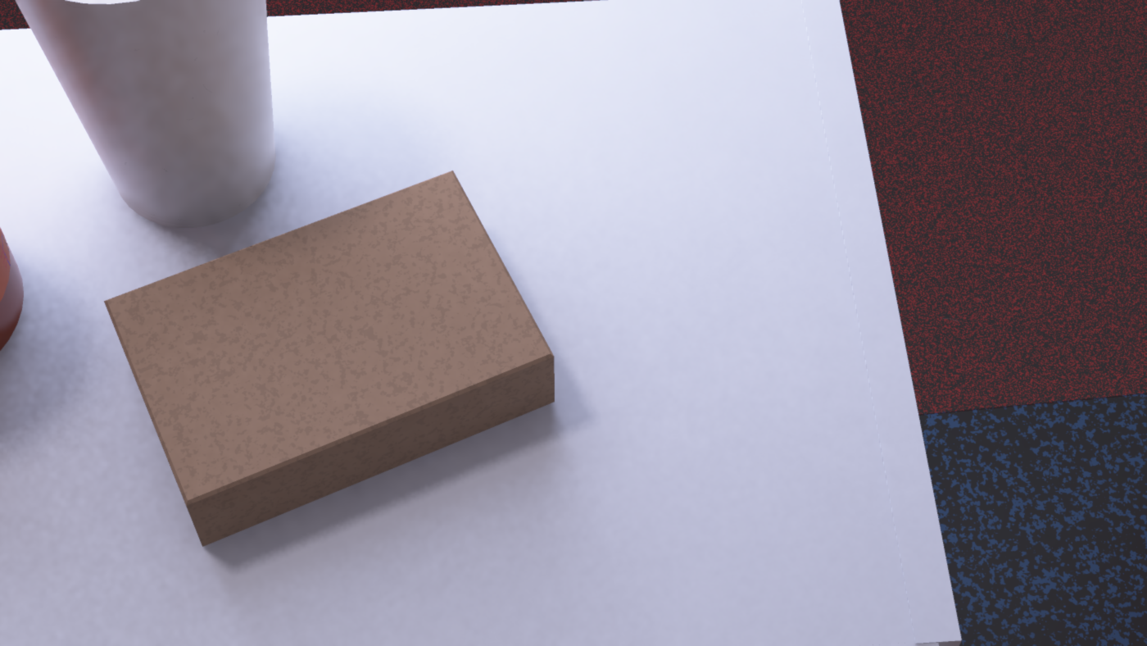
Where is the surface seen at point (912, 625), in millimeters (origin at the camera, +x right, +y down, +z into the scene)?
(86, 76, 462)

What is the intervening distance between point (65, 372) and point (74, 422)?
0.02 m

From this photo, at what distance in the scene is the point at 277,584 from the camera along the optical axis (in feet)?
1.53

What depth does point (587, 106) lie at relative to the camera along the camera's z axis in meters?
0.55

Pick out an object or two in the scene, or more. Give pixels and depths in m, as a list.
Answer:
- box (331, 354): 0.473 m

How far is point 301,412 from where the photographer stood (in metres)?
0.46

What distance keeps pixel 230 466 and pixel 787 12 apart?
0.756 feet

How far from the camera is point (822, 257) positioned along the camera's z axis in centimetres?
52.1

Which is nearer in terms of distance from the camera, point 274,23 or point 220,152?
point 220,152

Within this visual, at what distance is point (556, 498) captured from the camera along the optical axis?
0.48 metres

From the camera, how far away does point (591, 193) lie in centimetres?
53.2

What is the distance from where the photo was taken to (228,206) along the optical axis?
1.711 feet

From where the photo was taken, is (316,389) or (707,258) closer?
(316,389)

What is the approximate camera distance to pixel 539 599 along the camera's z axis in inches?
18.34

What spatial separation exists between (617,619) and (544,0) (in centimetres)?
199.0

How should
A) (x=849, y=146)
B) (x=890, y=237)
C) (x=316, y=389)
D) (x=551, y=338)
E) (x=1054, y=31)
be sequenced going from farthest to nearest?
(x=1054, y=31) > (x=890, y=237) > (x=849, y=146) > (x=551, y=338) > (x=316, y=389)

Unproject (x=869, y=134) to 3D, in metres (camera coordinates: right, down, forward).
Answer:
(0.369, -0.234, 2.278)

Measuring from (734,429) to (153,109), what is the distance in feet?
0.57
